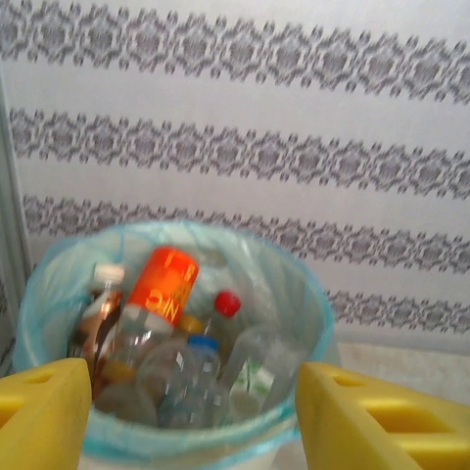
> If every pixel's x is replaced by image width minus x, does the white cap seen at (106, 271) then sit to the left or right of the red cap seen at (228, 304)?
right
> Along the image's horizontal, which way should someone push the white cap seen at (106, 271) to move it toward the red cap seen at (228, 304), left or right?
right
